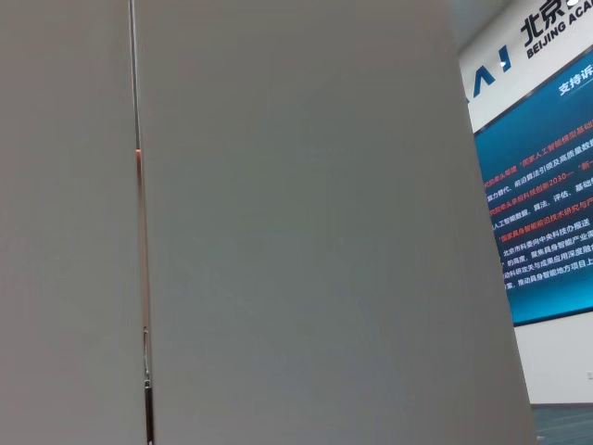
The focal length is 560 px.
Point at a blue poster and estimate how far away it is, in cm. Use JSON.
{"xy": [536, 148], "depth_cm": 598.2}
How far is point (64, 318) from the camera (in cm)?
43.1
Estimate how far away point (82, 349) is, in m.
0.430
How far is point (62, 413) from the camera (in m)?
0.412
